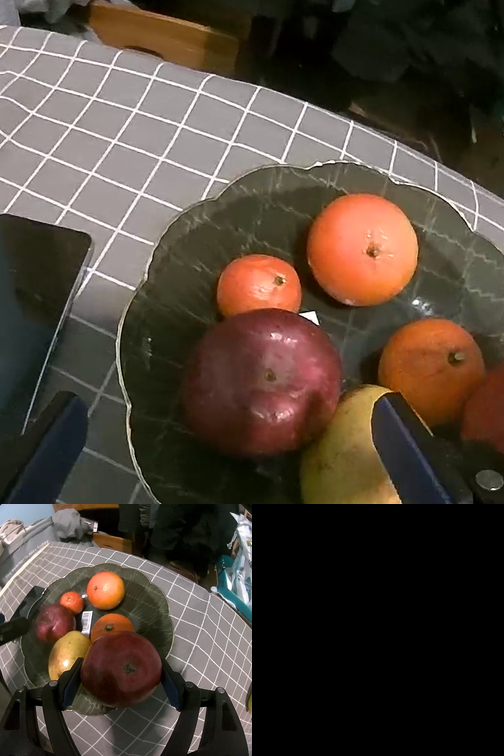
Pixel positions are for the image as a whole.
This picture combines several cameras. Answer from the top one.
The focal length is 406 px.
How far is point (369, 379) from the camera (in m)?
0.228
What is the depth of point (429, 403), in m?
0.180
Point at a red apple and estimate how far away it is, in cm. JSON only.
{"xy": [262, 382], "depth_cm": 16.1}
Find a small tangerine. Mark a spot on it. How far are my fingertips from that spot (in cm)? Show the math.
Where the fingertips would meet: at (226, 390), depth ≈ 13.1 cm
Small tangerine: at (258, 285), depth ≈ 20.4 cm
Forward = object depth - fingertip depth = 20.4 - 13.1 = 7.3 cm
Right of the fingertips ≈ 1.6 cm
Down from the fingertips ≈ -3.4 cm
Straight-line distance = √(forward² + right² + down²) = √(7.3² + 1.6² + (-3.4)²) = 8.2 cm
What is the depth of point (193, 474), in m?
0.186
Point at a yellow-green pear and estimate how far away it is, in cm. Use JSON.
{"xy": [346, 480], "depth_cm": 14.7}
